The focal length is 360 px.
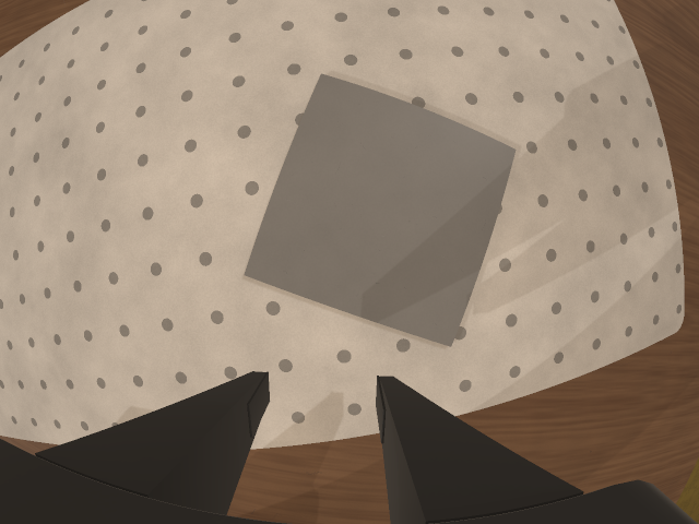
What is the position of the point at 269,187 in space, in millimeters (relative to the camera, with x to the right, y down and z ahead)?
(-38, -35, 161)

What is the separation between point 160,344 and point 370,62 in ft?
0.589

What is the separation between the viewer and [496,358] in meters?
0.167

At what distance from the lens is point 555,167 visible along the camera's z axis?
0.164 meters

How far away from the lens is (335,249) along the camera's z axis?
159 mm

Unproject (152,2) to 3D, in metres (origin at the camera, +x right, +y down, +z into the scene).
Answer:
(-0.121, -0.159, 0.153)

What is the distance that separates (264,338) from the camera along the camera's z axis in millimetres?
164

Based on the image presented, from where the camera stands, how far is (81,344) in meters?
0.162

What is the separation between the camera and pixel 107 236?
0.160m

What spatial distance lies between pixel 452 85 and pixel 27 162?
0.261 meters

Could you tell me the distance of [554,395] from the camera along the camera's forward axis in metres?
0.170

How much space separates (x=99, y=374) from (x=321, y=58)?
0.696 ft

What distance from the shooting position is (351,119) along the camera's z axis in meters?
0.157

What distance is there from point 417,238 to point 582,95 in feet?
0.452

